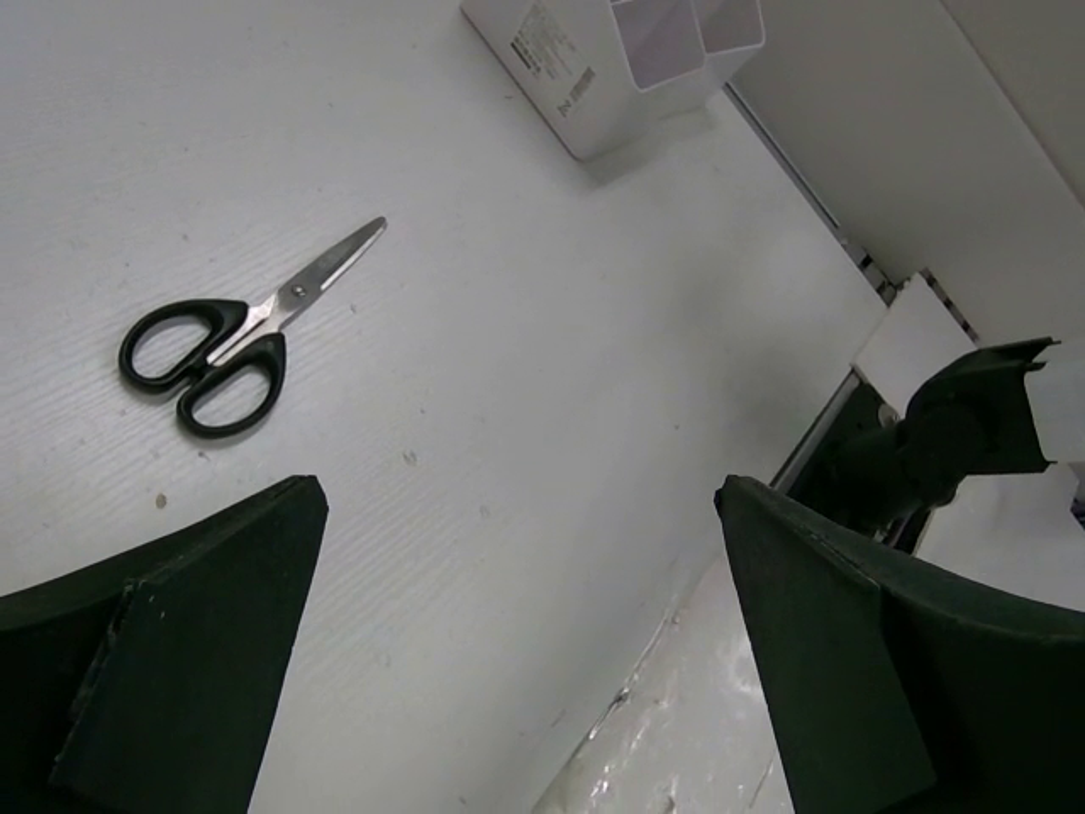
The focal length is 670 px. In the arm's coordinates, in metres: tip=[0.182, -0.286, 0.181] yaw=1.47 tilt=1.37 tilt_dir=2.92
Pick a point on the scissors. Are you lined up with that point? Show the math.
Scissors: at (243, 340)
Where the gripper would land if it went straight down: (343, 606)
Error right in the picture ≈ -0.062 m
Error up in the picture ≈ 0.113 m
Picture right, in the arm's axes = (cos(yaw), sin(yaw)) = (cos(1.47), sin(1.47)) = (0.101, 0.995)
Picture up, in the arm's axes = (-sin(yaw), cos(yaw)) = (-0.995, 0.101)
Move = error right × picture right + error up × picture up = -0.062 × (0.101, 0.995) + 0.113 × (-0.995, 0.101) = (-0.119, -0.050) m
New position = tip + move = (0.182, -0.286) + (-0.119, -0.050) = (0.063, -0.336) m
Distance to move = √((-0.119)² + (-0.050)²) = 0.129 m
Lined up (within 0.02 m)? 0.129 ≥ 0.02, so no
